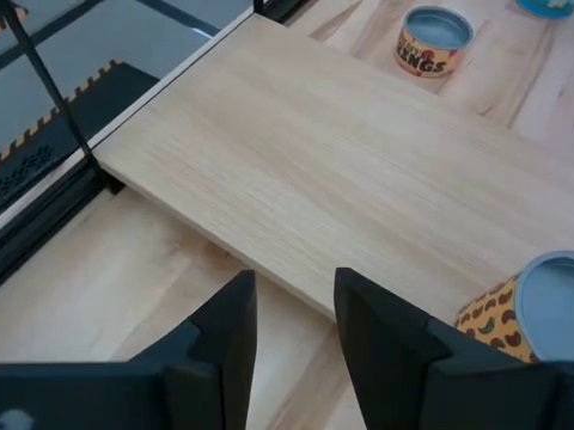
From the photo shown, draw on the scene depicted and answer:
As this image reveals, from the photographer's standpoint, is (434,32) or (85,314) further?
(434,32)

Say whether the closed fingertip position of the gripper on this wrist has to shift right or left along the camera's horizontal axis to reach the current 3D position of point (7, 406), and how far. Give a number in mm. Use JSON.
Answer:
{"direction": "left", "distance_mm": 28}

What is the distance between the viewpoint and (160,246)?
27.6 centimetres

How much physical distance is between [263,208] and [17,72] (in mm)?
1773

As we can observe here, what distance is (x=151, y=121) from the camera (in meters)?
0.274

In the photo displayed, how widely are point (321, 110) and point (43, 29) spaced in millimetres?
1913

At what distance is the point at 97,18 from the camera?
1.709 metres

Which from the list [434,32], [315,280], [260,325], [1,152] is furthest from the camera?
[1,152]

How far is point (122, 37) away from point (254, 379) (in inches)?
71.47

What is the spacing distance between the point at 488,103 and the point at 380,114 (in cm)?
14.7

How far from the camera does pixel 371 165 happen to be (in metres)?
0.271

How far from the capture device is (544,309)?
175 mm

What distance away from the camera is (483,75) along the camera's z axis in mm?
396

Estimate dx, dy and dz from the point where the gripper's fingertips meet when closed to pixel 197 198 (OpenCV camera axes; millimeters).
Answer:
(-60, -31, 137)

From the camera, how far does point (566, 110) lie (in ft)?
1.250

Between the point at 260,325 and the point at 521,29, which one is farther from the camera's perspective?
the point at 521,29

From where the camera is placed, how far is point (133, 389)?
34 mm

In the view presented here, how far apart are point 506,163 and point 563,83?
0.191 metres

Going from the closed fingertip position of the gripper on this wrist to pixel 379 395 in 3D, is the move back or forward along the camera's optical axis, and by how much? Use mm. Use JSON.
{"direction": "back", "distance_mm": 32}

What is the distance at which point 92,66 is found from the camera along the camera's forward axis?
1556mm

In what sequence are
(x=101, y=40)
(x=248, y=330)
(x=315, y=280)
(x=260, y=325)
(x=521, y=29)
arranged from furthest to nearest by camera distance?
(x=101, y=40) > (x=521, y=29) > (x=260, y=325) > (x=315, y=280) > (x=248, y=330)

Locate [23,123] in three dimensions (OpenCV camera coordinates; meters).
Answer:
(-0.998, -0.347, 1.387)

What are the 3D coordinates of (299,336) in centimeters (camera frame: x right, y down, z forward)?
(0.8, 7.9, 25.4)

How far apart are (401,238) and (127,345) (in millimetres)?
186

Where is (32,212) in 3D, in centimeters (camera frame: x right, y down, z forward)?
(-17.9, -0.2, 25.9)

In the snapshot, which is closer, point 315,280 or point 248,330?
point 248,330

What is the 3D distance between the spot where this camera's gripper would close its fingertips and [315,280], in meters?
0.119
